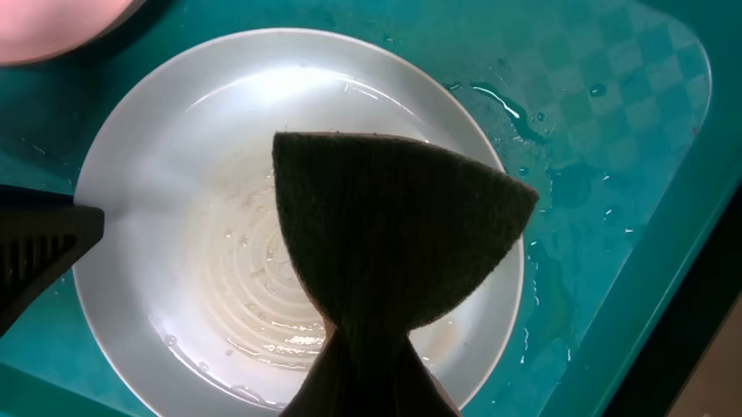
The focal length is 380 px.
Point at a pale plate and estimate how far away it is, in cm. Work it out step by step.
Pixel: (210, 163)
Endpoints: (107, 357), (386, 52)
Size in pixels = √((386 - 107)² + (357 - 52)²) = 413 px
Physical size ≈ 18.0 cm
Depth = focal length · physical size / size in pixels = 380 · 18.0 / 413 = 16.6 cm
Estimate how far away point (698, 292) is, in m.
0.142
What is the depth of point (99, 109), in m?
0.167
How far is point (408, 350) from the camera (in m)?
0.076
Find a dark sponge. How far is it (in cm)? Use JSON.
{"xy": [394, 244], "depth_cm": 7.2}
